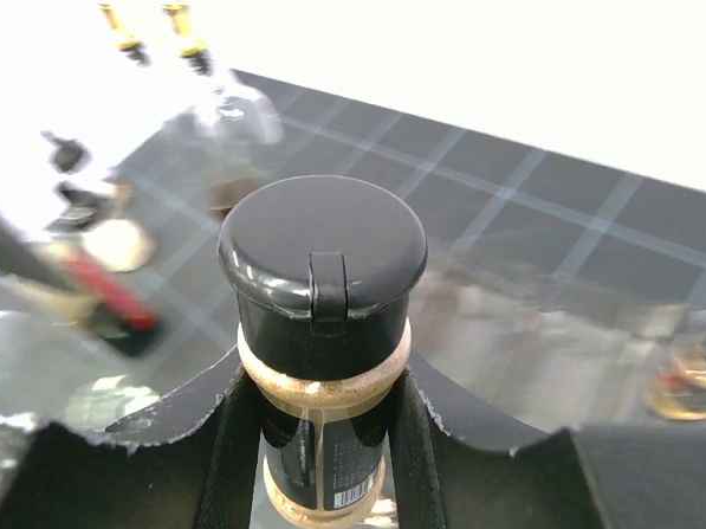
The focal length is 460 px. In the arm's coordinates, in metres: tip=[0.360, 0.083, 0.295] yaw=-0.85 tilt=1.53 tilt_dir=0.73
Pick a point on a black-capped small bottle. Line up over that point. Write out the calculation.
Black-capped small bottle: pixel (324, 253)
Where the gripper would land: (326, 339)
Offset right in the image ≈ 0.019 m
Offset up in the image ≈ -0.019 m (measured in the arm's xy plane; from this camera angle, the point appears above the landing spot)
Image right, in the arm's axes = (cos(yaw), sin(yaw)) = (cos(-0.85), sin(-0.85)) = (0.660, -0.751)
Image up, in the arm's axes = (-sin(yaw), cos(yaw)) = (0.751, 0.660)
Move = offset right × image right + offset up × image up = 0.019 × (0.660, -0.751) + (-0.019) × (0.751, 0.660) = (-0.002, -0.027) m
Goal = tip + move = (0.360, 0.083) + (-0.002, -0.027) = (0.358, 0.056) m
Distance to move = √((-0.002)² + (-0.027)²) = 0.027 m
Lined up to begin with (within 0.02 m)? 0.027 ≥ 0.02, so no
